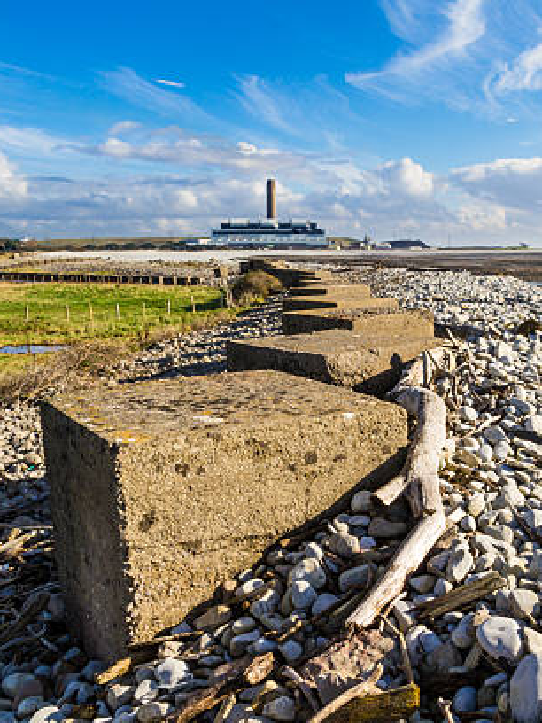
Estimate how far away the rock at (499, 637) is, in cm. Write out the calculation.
Opposite edges: (499, 616), (499, 660)
Physical span ≈ 18.6 cm
Span in the image = 660 - 616 = 44 px
Focal length ≈ 610 px
Distance from the camera = focal length × physical span / span in the image = 610 × 18.6 / 44 = 257.9 cm
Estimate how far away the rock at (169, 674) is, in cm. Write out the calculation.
Opposite edges: (154, 673), (189, 673)
Physical span ≈ 16.8 cm
Span in the image = 189 - 154 = 35 px
Distance from the camera = focal length × physical span / span in the image = 610 × 16.8 / 35 = 292.8 cm
